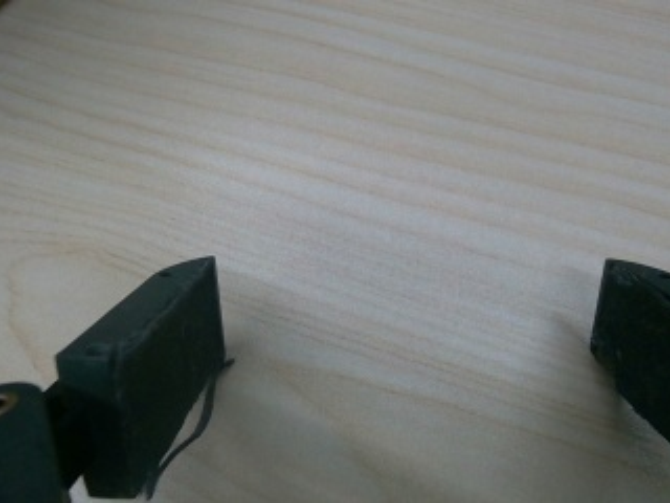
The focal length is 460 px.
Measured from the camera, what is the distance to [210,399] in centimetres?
9.8

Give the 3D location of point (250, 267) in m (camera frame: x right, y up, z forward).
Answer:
(-0.020, -0.004, 0.113)

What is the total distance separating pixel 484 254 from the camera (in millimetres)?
110

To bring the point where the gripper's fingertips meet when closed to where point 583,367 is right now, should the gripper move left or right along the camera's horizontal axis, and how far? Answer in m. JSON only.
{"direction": "right", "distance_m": 0.037}

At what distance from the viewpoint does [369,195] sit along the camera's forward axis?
121mm

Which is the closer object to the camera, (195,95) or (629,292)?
(629,292)

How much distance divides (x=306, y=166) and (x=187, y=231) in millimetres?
36

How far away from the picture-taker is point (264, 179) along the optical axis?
0.412 feet

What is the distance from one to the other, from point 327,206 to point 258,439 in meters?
0.058

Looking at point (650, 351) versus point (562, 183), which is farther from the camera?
point (562, 183)

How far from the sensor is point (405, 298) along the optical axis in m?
0.106

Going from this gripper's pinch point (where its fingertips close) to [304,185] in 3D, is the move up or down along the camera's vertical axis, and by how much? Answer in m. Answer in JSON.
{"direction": "up", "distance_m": 0.024}

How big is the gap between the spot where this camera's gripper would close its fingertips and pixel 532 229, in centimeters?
3.6

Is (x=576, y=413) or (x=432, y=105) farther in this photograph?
(x=432, y=105)

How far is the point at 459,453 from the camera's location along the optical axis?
0.294ft

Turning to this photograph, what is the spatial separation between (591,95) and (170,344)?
0.136 m

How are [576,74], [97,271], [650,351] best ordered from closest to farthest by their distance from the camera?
[650,351] < [97,271] < [576,74]

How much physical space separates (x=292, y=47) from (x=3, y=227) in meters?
0.098

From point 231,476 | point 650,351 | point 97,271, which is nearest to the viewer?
point 650,351

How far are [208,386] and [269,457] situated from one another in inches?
0.79

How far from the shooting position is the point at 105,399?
5.9 centimetres

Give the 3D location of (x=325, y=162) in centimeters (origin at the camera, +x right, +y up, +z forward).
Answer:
(-0.2, 2.5, 12.7)

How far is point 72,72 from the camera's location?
0.496ft

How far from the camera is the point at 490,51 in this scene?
145mm

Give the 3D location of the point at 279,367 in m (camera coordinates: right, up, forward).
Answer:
(-0.012, -0.025, 0.101)

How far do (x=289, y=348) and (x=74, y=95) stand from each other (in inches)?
4.26

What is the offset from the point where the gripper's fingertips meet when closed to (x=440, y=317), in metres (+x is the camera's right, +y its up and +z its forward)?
(0.007, -0.009, -0.008)
